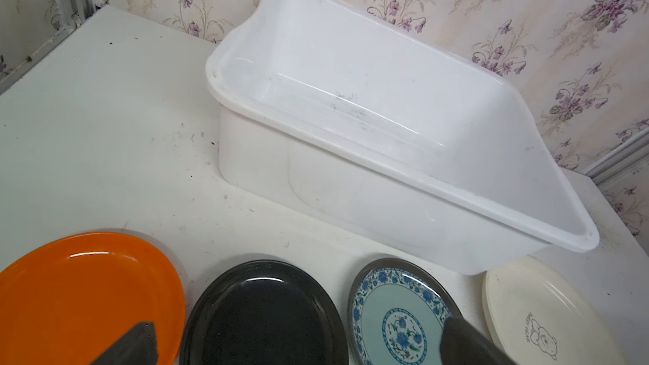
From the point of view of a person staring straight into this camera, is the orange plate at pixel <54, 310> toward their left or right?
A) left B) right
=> B
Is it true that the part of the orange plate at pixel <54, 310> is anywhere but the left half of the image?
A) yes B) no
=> B
